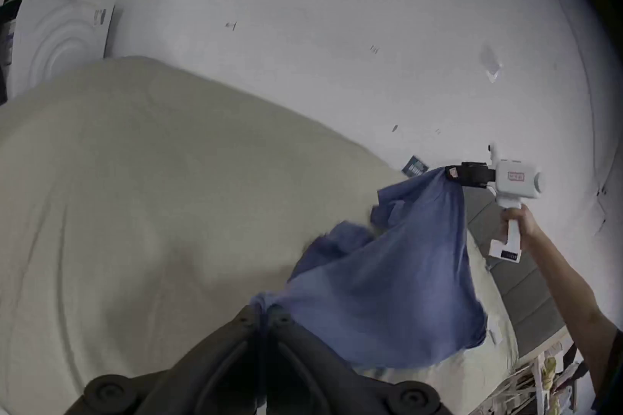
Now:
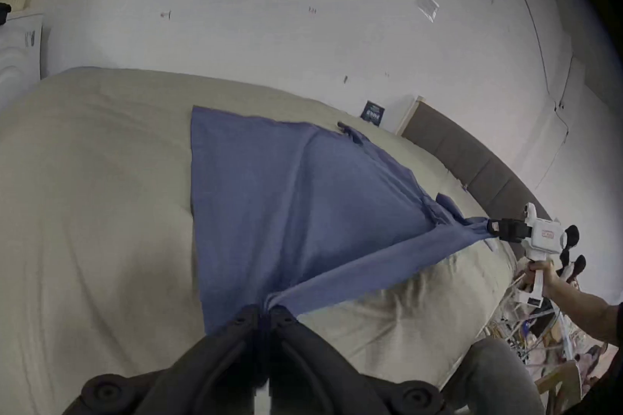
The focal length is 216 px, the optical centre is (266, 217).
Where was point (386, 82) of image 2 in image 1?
[435, 139]
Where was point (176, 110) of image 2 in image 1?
[209, 127]
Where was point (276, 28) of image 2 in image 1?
[335, 63]
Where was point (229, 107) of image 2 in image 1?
[263, 135]
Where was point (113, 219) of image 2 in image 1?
[107, 220]
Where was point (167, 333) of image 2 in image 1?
[110, 331]
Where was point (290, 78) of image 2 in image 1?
[340, 116]
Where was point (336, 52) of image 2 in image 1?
[390, 98]
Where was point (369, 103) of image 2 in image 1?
[414, 158]
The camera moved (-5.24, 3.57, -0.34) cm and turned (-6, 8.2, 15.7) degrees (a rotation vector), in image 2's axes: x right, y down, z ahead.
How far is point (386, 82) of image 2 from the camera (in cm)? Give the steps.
Same point in image 1: (435, 139)
Lens distortion: too large to triangulate
Depth ≈ 104.3 cm
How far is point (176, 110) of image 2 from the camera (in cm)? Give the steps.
Same point in image 1: (209, 127)
Lens distortion: too large to triangulate
Depth ≈ 40.9 cm
